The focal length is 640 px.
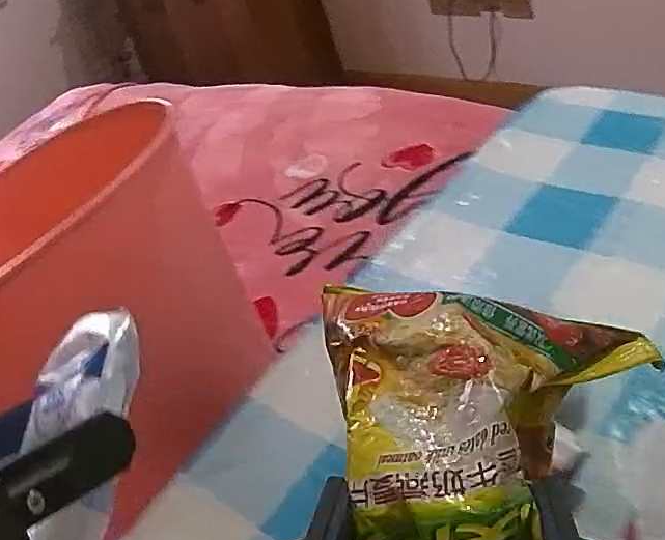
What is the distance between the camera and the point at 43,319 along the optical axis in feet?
0.929

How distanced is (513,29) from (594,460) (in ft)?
5.317

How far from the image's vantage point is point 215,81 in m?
2.294

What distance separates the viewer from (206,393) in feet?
1.190

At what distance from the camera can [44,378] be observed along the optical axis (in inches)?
8.06

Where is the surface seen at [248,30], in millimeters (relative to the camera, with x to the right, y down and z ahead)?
(-293, -774, 1968)

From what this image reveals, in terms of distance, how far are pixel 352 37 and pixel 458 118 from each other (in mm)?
1499

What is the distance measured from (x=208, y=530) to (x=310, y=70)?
204.3 cm

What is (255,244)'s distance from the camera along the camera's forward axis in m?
0.671

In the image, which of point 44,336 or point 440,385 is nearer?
point 440,385

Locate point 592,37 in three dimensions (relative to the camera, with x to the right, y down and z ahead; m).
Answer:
(0.635, -0.611, 1.460)

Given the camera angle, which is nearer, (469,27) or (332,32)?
(469,27)

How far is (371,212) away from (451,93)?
4.671 feet

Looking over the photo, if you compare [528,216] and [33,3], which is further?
[33,3]

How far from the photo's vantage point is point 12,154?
144.1 cm

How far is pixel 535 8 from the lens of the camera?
5.016 feet

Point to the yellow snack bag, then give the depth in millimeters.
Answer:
[446, 467], 105 millimeters

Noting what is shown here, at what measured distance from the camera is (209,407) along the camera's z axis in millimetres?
363
